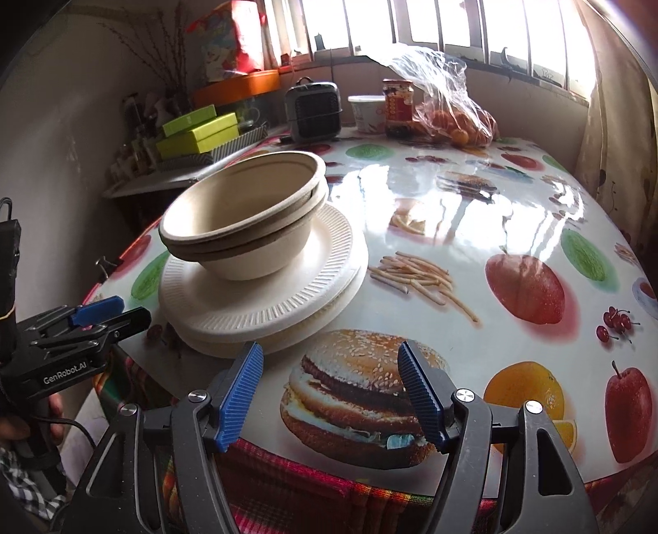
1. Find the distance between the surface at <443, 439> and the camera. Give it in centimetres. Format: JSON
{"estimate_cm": 6.0}
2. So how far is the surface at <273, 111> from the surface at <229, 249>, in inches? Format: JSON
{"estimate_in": 32.4}
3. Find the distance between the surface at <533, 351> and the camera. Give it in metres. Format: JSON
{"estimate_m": 0.124}
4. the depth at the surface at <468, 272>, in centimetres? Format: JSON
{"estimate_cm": 18.3}
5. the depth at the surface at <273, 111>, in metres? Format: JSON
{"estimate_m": 0.719}
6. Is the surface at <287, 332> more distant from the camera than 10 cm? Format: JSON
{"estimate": true}
